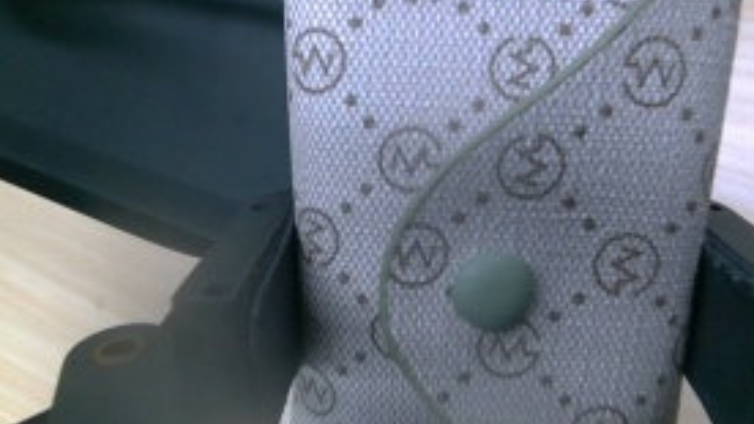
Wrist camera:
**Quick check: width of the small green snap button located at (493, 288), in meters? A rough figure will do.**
about 0.01 meters

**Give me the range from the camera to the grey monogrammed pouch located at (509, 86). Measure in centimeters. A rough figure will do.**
about 7 centimeters

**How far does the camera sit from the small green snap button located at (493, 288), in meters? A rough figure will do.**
about 0.08 meters

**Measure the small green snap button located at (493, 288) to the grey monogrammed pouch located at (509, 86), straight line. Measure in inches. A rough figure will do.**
about 1 inch

